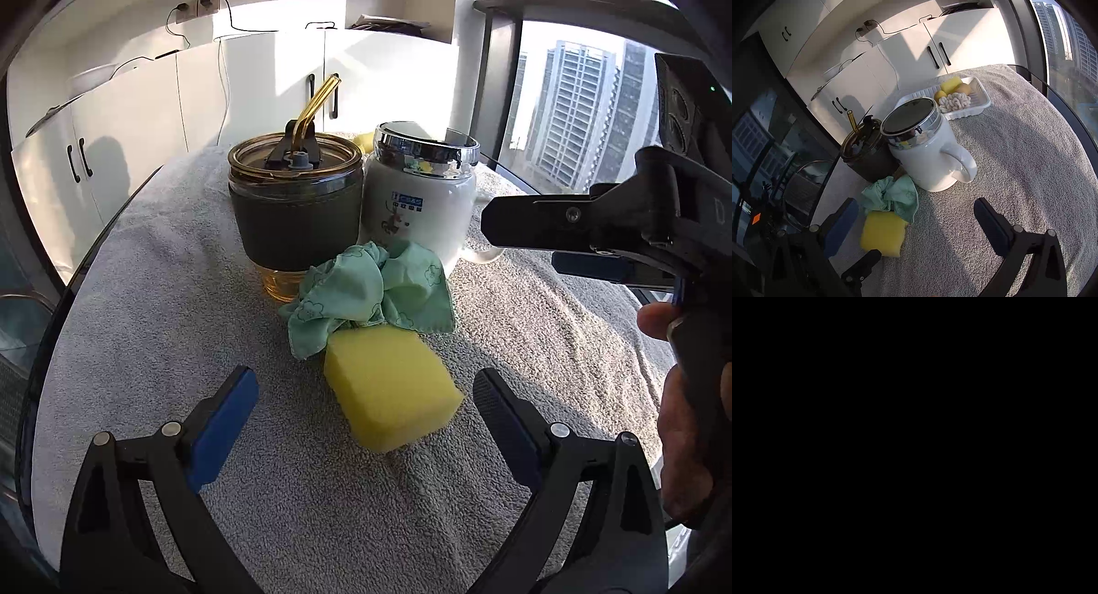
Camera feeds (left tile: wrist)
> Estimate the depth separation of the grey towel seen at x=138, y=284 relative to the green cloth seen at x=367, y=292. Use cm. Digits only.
6.9
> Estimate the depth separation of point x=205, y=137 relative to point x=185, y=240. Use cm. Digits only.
31.6
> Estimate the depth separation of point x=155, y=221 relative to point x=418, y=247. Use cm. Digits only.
12.7
